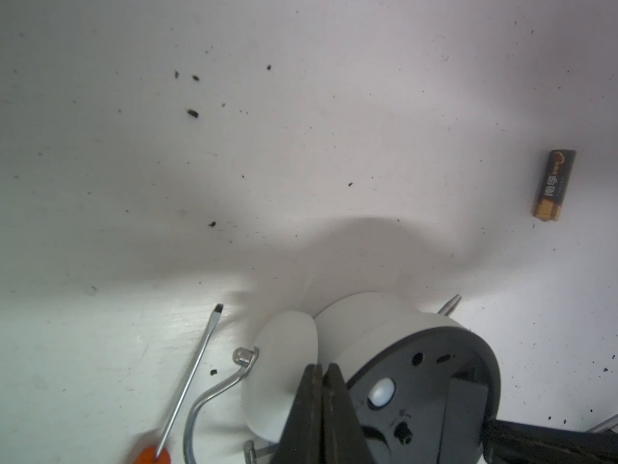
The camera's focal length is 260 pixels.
Depth aside, aligning with the battery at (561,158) needs a move of 17.2 cm right and 4.6 cm up.
